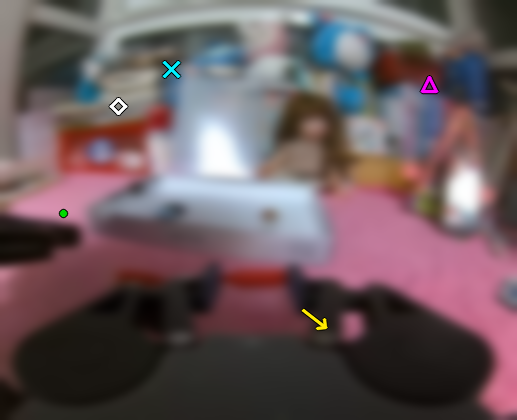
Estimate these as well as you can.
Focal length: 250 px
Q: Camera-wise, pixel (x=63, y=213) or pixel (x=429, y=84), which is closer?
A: It looks like pixel (x=63, y=213) is nearer.
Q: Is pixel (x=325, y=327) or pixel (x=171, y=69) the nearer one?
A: Pixel (x=325, y=327) is closer.
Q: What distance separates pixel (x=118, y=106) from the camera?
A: It's roughly 0.558 m from the lens.
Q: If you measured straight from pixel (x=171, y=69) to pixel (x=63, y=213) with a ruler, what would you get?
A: Around 0.453 m, point to point.
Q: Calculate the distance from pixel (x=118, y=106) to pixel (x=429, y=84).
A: Approximately 0.910 m.
